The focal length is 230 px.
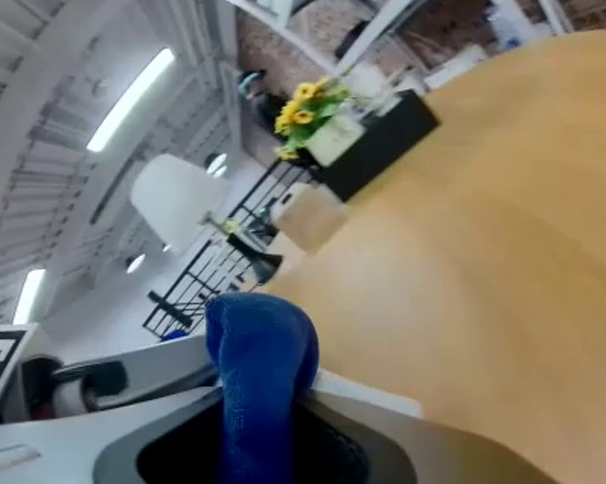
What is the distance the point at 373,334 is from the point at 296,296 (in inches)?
7.34

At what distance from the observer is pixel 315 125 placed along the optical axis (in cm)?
49.7

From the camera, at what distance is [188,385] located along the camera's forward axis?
0.089 meters

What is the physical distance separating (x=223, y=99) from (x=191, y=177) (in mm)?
4514

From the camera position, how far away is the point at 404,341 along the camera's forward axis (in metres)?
0.170

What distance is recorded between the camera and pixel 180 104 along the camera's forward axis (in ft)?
9.847

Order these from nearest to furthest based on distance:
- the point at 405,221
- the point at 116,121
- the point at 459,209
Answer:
1. the point at 459,209
2. the point at 405,221
3. the point at 116,121

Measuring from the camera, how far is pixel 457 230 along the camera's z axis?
0.209 metres

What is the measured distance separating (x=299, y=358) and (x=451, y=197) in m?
0.252

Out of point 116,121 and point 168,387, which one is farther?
point 116,121

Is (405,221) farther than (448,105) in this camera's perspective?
No

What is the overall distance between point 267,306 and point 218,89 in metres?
4.546

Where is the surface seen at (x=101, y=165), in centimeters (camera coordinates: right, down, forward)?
(-271.8, -118.8, 243.5)

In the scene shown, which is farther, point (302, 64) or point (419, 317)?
point (302, 64)

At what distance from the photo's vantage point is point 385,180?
41.7cm

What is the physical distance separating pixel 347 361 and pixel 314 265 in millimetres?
213

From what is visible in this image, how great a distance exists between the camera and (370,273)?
26.7 cm

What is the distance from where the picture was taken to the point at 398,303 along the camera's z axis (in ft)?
0.670

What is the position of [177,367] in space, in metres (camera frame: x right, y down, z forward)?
(-0.061, 0.061, 0.091)

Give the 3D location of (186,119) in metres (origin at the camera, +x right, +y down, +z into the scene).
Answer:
(-1.896, -2.173, 3.465)

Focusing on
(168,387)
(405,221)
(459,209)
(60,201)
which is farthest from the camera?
(60,201)

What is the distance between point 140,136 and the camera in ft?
8.360

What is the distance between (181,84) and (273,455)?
3790mm
